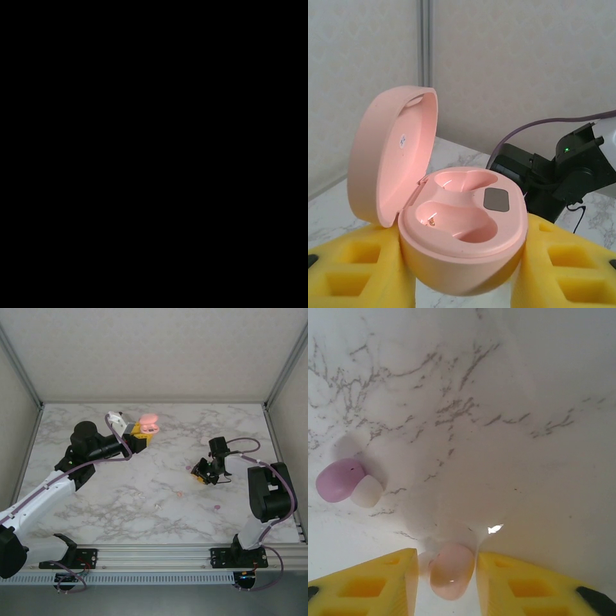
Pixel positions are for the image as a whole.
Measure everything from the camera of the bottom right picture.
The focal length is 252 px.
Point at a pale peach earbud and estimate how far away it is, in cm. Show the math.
Position in the image: (451, 570)
Opposite edges: (437, 595), (462, 545)
Size in pixels = √((462 − 437)² + (595 − 545)²) = 56 px
Actual size ≈ 1.9 cm
Distance = focal length × actual size ÷ size in pixels = 252 × 1.9 ÷ 56 = 8.5 cm
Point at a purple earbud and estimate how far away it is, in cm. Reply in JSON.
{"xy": [339, 479], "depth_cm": 9.1}
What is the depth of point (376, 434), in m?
0.09
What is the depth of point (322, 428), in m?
0.10
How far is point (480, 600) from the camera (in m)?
0.09
